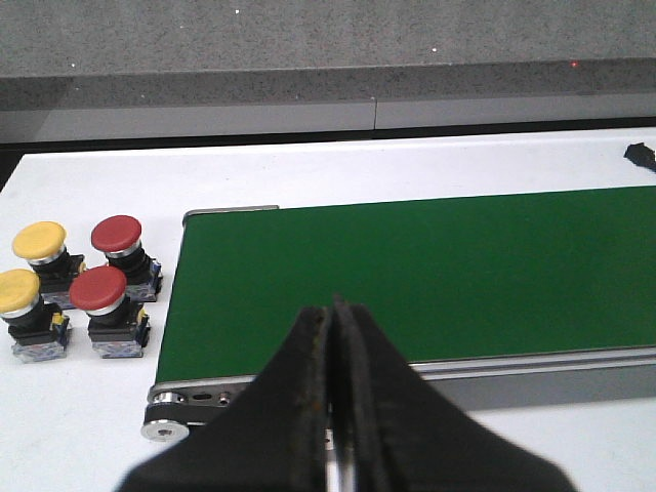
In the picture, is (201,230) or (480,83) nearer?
(201,230)

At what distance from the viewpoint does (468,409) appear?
0.376 metres

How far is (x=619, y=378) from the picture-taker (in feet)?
1.174

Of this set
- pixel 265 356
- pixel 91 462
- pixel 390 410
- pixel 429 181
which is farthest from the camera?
pixel 429 181

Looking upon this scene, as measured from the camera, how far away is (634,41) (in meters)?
0.562

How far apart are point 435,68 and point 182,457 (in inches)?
20.86

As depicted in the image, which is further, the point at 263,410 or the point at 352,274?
the point at 352,274

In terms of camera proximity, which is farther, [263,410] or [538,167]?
[538,167]

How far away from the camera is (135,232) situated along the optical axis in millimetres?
395

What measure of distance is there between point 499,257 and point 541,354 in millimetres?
80

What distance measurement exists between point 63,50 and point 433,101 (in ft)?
1.373

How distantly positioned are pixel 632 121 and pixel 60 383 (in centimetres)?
66.4

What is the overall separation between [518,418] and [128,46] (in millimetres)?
537

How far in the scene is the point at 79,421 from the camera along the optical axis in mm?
362

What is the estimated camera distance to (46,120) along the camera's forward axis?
22.56 inches

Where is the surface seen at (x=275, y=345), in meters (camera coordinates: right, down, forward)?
(-0.036, 0.082, 0.337)

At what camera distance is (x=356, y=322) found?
0.105m

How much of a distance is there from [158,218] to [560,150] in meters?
0.451

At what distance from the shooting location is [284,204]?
525 millimetres

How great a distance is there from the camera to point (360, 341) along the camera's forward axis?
9.6 cm

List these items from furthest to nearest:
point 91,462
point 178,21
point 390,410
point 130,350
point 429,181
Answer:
point 178,21, point 429,181, point 130,350, point 91,462, point 390,410

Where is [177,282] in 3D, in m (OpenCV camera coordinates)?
(-0.110, 0.043, 0.367)

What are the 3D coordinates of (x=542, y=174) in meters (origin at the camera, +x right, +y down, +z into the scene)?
(0.233, -0.053, 0.550)
